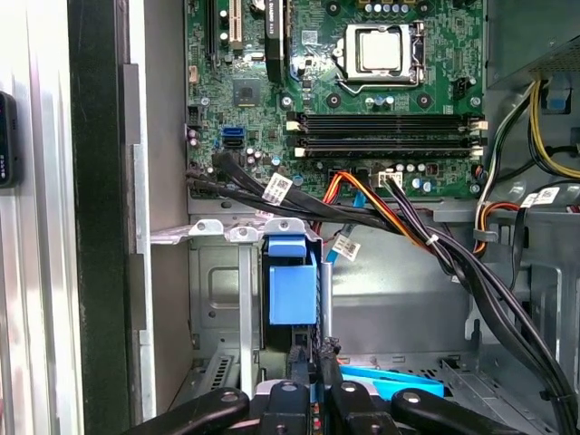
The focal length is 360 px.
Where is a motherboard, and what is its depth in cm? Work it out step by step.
Position in the image: (313, 90)
Endpoints: (188, 99), (481, 99)
Size in pixels = 481 - 188 = 293 px
Physical size ≈ 24.2 cm
Depth = focal length × physical size / size in pixels = 360 × 24.2 / 293 = 29.7 cm
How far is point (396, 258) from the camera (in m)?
0.319
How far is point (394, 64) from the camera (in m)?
0.289
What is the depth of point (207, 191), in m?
0.287
